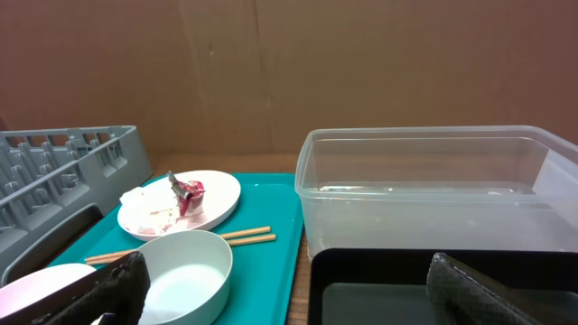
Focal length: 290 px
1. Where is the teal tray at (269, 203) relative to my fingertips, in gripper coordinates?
0.029 meters left; 0.181 meters down; 0.321 meters forward
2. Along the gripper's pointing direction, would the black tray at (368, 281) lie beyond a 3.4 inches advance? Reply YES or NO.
YES
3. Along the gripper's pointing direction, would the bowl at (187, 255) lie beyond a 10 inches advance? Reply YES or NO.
NO
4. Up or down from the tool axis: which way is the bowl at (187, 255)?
down
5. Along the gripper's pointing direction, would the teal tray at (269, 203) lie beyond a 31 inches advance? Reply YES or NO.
NO
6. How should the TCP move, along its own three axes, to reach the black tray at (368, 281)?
0.085 meters right; 0.172 meters down; 0.157 meters forward
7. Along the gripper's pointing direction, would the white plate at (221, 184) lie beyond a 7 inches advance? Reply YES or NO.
YES
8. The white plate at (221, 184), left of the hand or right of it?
left
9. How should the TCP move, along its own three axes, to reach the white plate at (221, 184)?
0.112 meters left; 0.171 meters down; 0.362 meters forward
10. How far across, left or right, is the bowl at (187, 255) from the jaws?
0.117 meters left
